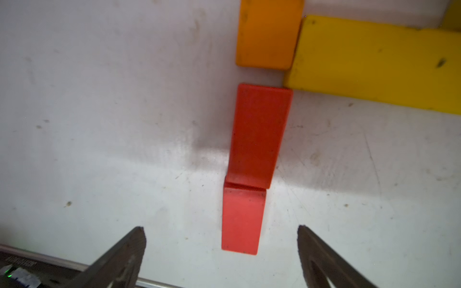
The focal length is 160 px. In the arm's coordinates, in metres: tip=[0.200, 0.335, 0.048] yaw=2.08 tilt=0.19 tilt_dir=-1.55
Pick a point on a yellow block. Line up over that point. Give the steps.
Yellow block: pixel (386, 63)
Going straight down, the gripper lands at: (231, 206)
Offset right in the image: about 0.072 m
Offset up in the image: about 0.087 m
Image right, in the arm's axes = (cos(yaw), sin(yaw)) = (cos(2.08), sin(2.08)) = (-0.487, 0.873)
Image up, in the arm's axes = (-sin(yaw), cos(yaw)) = (-0.873, -0.487)
Move = offset right * image right + offset up * image up = 0.072 * (-0.487, 0.873) + 0.087 * (-0.873, -0.487) = (-0.111, 0.020) m
New position = tip + move = (0.200, 0.335) + (-0.111, 0.020) = (0.089, 0.355) m
Length of the move = sqrt((-0.111)^2 + 0.020^2) = 0.113 m
Lined up to begin with (within 0.02 m)? 0.113 >= 0.02, so no
